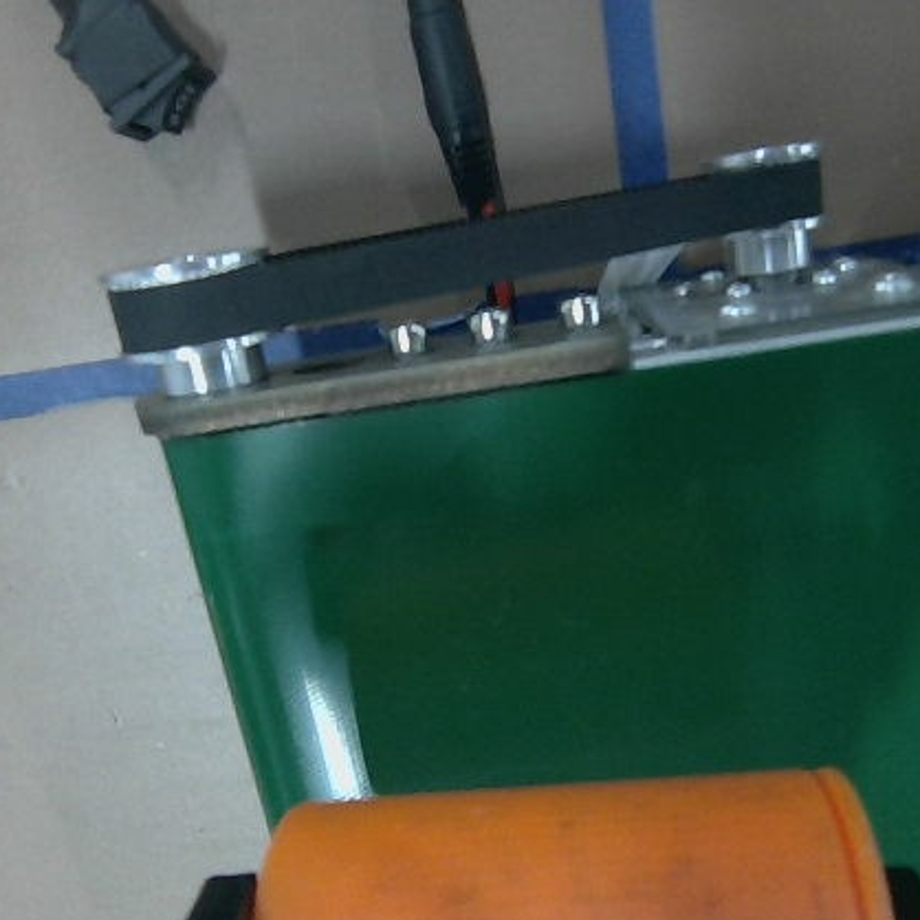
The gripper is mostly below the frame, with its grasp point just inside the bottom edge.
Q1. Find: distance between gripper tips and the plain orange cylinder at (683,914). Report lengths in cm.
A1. 4.0 centimeters

